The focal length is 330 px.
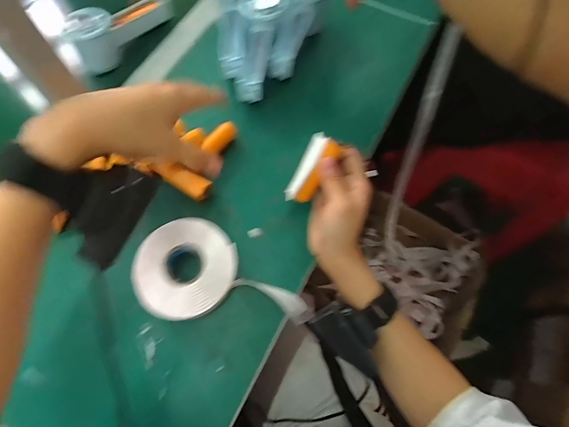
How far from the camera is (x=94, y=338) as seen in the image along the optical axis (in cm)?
31.6

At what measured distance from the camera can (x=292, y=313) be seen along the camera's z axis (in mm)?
339

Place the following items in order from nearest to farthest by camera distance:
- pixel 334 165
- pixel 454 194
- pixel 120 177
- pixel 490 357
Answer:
pixel 120 177, pixel 334 165, pixel 490 357, pixel 454 194

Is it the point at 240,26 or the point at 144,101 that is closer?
the point at 144,101

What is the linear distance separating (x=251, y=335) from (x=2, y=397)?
209mm

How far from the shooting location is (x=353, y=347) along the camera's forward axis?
31.5cm

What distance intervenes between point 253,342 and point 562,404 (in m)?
0.714

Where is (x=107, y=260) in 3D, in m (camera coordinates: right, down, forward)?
(-0.117, 0.031, 0.209)

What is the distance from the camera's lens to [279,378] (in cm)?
50.4

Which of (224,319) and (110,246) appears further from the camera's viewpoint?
(224,319)

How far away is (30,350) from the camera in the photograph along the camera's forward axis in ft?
1.003

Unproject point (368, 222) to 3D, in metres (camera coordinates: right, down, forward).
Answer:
(0.225, 0.024, 0.900)

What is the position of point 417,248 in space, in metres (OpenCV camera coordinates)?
(0.320, 0.085, 0.820)

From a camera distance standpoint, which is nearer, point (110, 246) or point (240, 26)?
point (110, 246)

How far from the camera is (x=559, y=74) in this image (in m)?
0.396

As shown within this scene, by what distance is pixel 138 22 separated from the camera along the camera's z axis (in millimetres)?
453

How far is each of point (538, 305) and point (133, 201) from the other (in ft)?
4.032

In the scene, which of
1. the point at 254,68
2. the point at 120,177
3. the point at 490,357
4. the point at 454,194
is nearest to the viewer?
the point at 120,177

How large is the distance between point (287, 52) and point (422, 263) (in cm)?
58.9

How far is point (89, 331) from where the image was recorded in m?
0.316

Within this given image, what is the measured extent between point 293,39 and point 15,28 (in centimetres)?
30.1

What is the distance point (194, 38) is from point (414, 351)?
1.587ft

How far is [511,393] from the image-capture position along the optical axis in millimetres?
815
